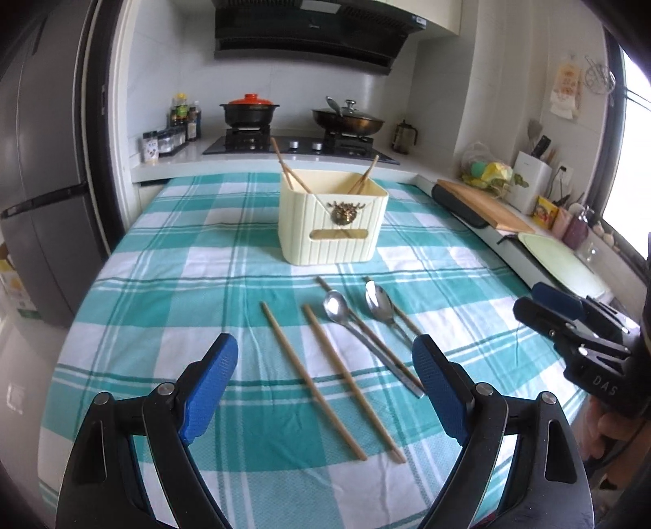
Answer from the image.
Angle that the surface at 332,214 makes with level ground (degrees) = 88°
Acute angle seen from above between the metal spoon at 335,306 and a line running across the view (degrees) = 47°
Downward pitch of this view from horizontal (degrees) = 36°
